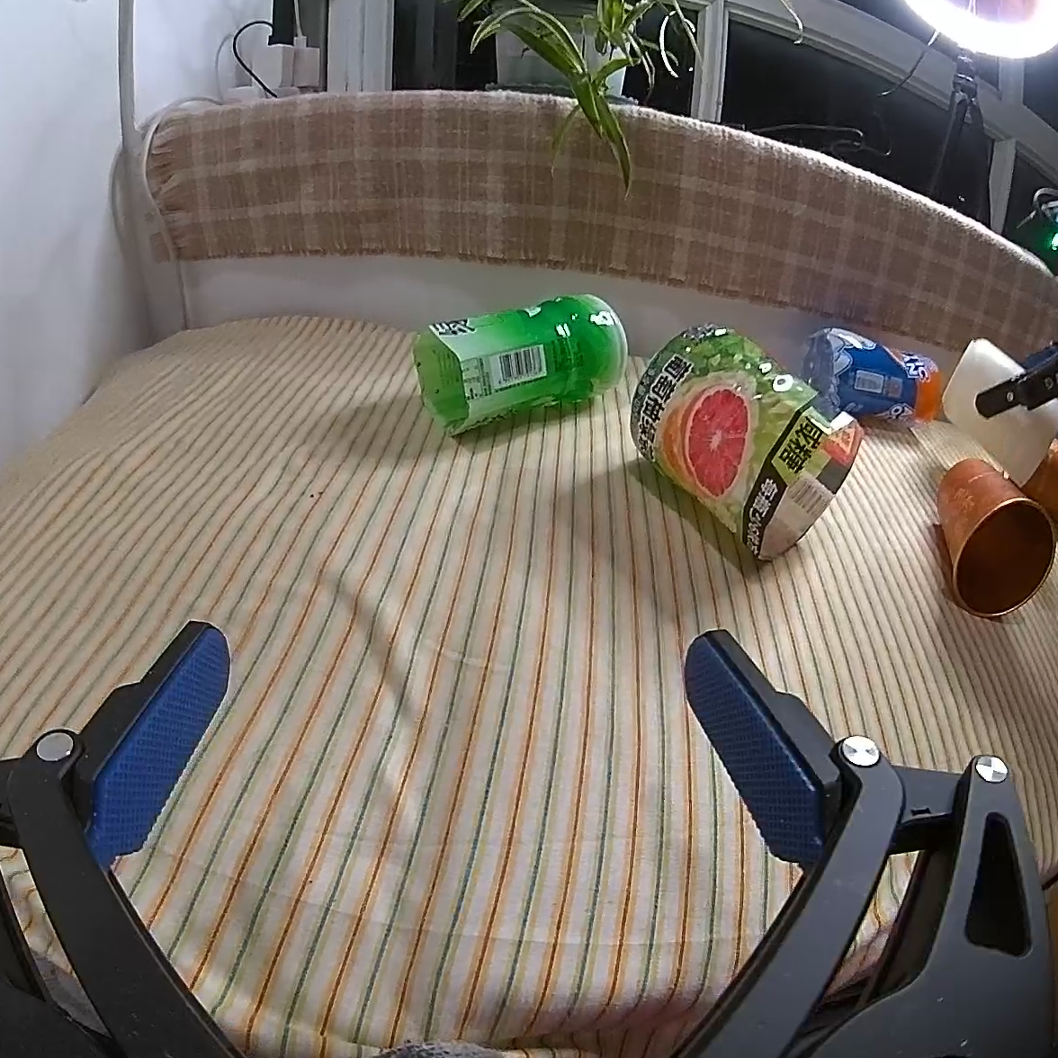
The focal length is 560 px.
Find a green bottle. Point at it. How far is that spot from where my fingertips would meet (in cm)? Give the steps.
Where the fingertips would meet: pixel (450, 622), depth ≈ 13.1 cm
Green bottle: pixel (557, 350), depth ≈ 30.3 cm
Ahead = object depth - fingertip depth = 30.3 - 13.1 = 17.2 cm
Right of the fingertips ≈ 6.0 cm
Down from the fingertips ≈ -10.6 cm
Straight-line distance = sqrt(ahead^2 + right^2 + down^2) = sqrt(17.2^2 + 6.0^2 + (-10.6)^2) = 21.1 cm
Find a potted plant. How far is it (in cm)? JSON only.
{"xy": [567, 9], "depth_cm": 36.1}
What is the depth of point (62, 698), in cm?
16.2
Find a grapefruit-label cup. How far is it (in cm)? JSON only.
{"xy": [721, 419], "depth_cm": 22.3}
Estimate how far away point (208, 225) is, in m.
0.409
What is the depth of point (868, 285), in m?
0.359
